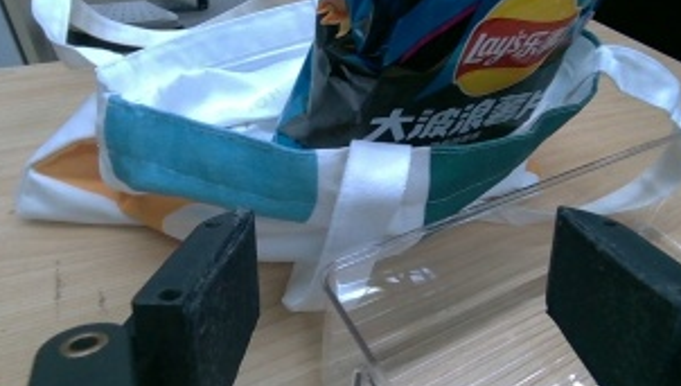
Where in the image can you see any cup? Not in view.
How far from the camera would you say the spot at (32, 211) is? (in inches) 11.5 inches.
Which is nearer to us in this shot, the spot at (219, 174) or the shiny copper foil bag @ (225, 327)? Not in frame.
